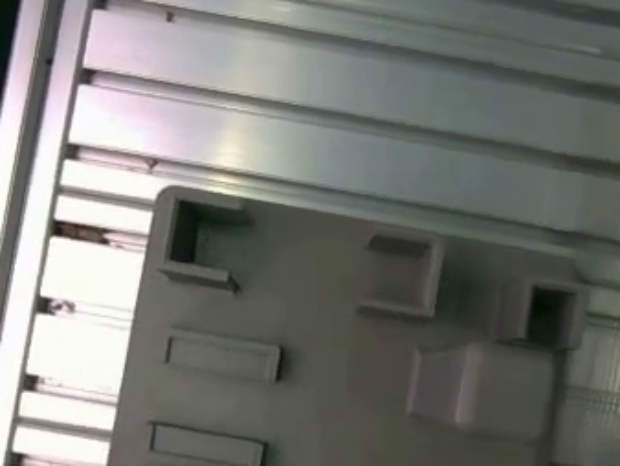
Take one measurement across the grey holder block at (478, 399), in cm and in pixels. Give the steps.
Actual size ≈ 2.8 cm
Edge pixels: (474, 432), (487, 343)
Size in the image = √((487 - 474)² + (432 - 343)²) = 90 px
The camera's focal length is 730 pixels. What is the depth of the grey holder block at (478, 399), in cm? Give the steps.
Depth = focal length · actual size / size in the image = 730 · 2.8 / 90 = 22.7 cm
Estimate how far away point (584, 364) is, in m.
0.371
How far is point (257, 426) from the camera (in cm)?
35.8
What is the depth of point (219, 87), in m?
0.370
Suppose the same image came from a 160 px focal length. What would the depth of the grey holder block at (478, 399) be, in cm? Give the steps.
Depth = focal length · actual size / size in the image = 160 · 2.8 / 90 = 5.0 cm
